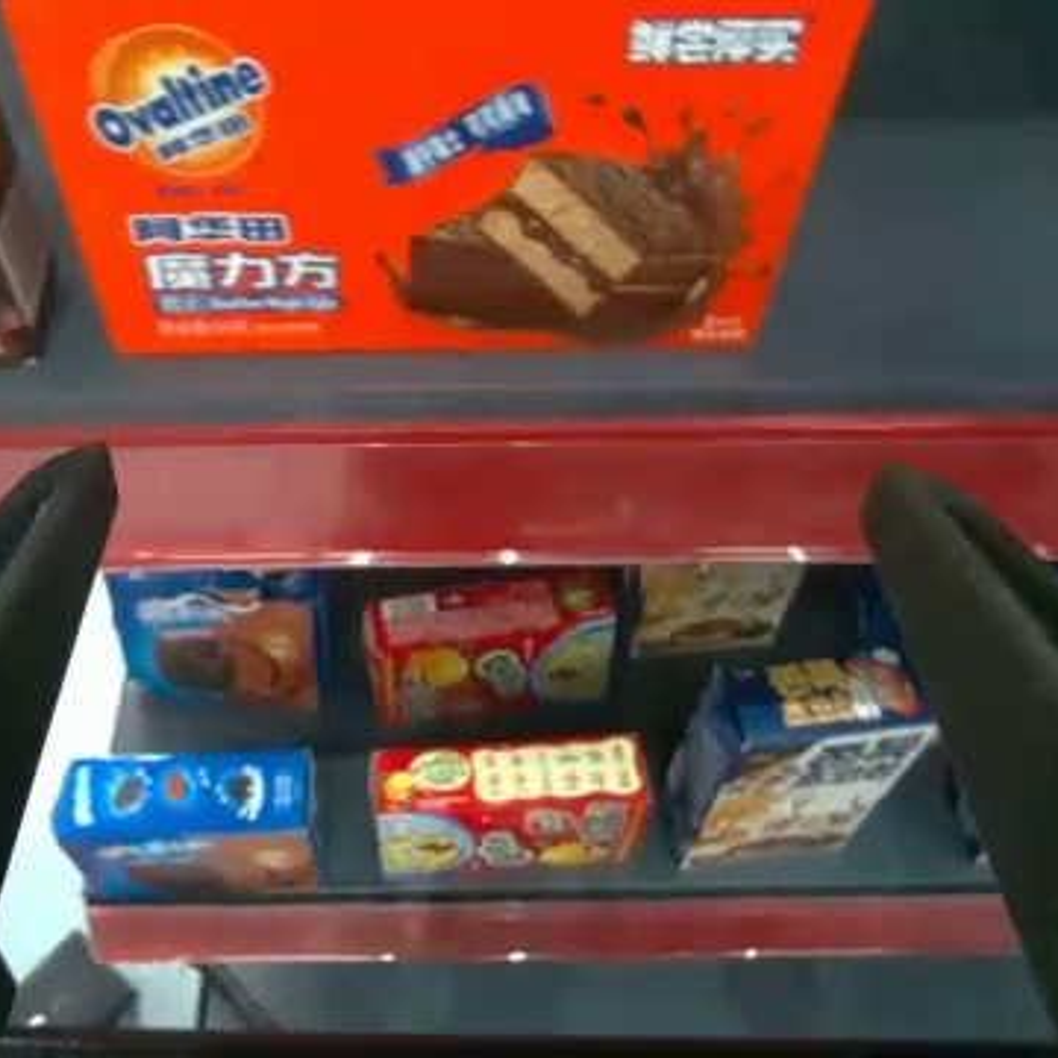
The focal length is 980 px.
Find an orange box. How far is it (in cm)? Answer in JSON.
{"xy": [442, 174], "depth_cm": 20.0}
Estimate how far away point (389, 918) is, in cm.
55.9
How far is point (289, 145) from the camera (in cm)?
19.5
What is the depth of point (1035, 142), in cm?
31.6
